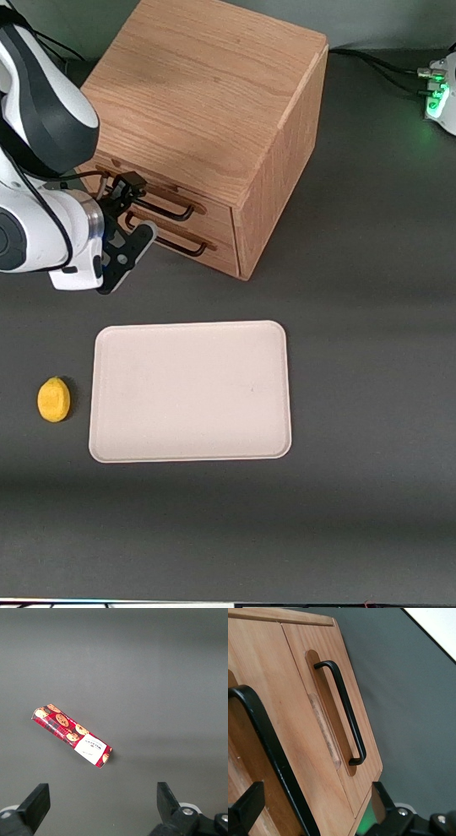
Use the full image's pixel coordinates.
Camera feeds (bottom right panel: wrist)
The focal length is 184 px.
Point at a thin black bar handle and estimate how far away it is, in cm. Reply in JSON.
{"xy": [264, 736], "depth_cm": 14.0}
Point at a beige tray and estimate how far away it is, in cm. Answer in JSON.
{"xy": [453, 632], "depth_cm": 27.0}
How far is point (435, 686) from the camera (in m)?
0.310
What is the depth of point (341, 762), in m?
0.286
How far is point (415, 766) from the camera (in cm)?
38.6
